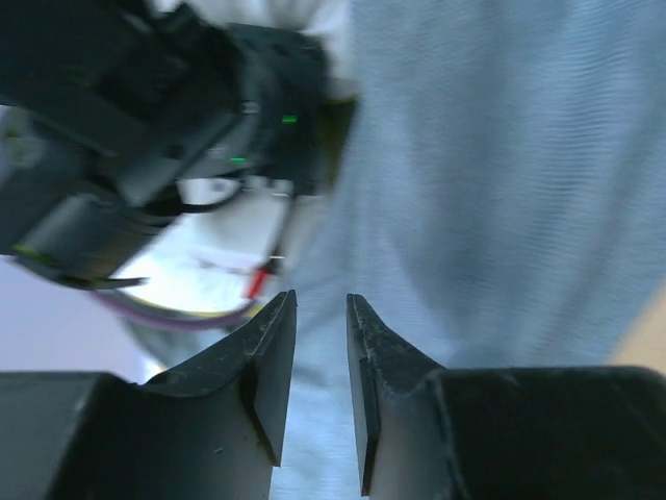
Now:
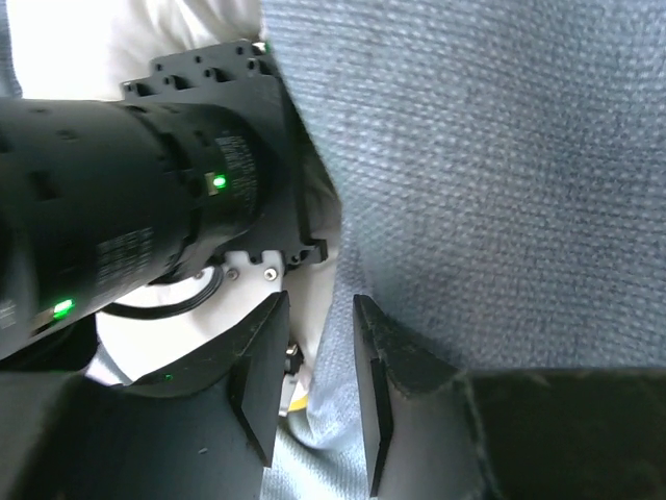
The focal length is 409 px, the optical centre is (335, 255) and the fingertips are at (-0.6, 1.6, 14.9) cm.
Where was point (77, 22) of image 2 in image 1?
out of view
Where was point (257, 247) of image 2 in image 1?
[275, 173]
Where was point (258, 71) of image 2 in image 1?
[309, 56]
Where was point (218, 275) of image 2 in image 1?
[235, 189]
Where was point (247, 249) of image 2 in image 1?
[266, 173]
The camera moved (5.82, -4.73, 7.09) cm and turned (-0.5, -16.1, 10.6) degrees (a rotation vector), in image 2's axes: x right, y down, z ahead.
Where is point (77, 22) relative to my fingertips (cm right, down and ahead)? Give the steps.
Same point in image 1: out of view, so can't triangulate
Depth by eye ~ 20.0 cm
Right of the camera ~ -12.8 cm
Down from the camera ~ -11.6 cm
Offset = (right, down, depth) - fingertips = (-12.8, -11.6, 20.0) - (-0.6, 1.6, 14.9) = (-12.2, -13.2, 5.1) cm
Between the fingers? no
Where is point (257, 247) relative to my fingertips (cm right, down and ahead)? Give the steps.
Same point in image 1: (275, 173)
Lens distortion: small
Without the rotation = (275, 173) rotated by (0.5, 16.1, -10.6) degrees = (376, 172)
Parallax in x = 376 - 257 = 119 px
Pixels from centre = 376 - 335 = 41 px
Depth = (focal length * move right - pixels from centre * move ahead) / parallax = (409 * 5.82 - 41 * 7.09) / 119 = (2380.38 - 290.69) / 119 = 2089.69 / 119 = 17.6 cm
Right of the camera = (x - centre x) * depth / focal length = (257 - 335) * 17.6 / 409 = -3.4 cm
Down from the camera = (y - centre y) * depth / focal length = (247 - 255) * 17.6 / 409 = -0.3 cm
Offset = (right, down, depth) - fingertips = (-3.4, -0.3, 17.6) - (-0.6, 1.6, 14.9) = (-2.8, -1.9, 2.7) cm
Between the fingers? no
